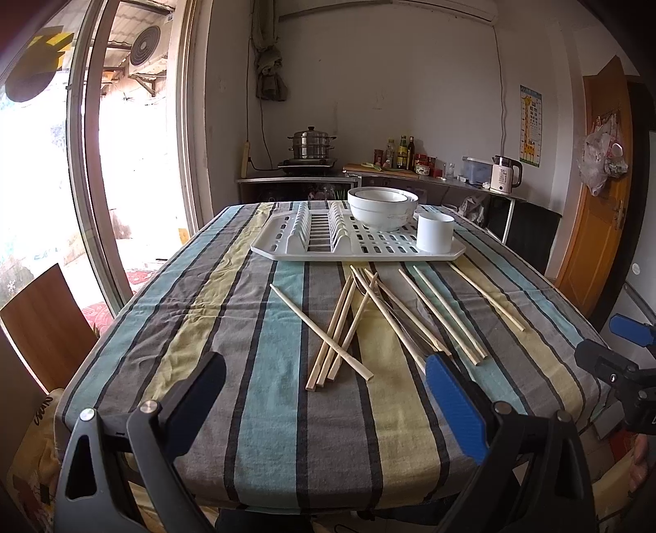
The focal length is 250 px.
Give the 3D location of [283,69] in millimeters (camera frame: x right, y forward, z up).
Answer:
(-300, 1369, 1593)

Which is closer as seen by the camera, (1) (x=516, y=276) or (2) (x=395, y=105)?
(1) (x=516, y=276)

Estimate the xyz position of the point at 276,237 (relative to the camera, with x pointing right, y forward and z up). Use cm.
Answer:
(-9.3, 48.3, 8.7)

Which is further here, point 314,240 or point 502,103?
point 502,103

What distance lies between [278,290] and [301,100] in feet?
5.89

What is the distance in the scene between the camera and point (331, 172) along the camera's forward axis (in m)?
1.45

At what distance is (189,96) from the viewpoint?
0.89 metres

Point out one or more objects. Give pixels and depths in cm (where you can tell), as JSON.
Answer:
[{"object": "table", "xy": [135, 328], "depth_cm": 25.3}, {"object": "rack", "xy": [356, 242]}, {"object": "chopsticks", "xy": [340, 328], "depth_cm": 26.5}, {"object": "cup", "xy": [434, 231], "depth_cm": 39.8}]

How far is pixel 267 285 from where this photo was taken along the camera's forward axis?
0.34 meters

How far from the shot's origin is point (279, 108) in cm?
154.6

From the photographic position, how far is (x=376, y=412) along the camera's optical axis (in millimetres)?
179

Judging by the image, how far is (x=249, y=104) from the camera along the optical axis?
1.31 meters

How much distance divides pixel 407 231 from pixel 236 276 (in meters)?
0.37

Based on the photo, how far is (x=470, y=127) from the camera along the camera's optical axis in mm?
1373

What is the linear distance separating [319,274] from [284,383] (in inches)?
7.65

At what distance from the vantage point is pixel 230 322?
0.903ft

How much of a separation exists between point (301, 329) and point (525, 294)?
0.37 meters

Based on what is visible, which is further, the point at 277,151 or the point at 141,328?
the point at 277,151
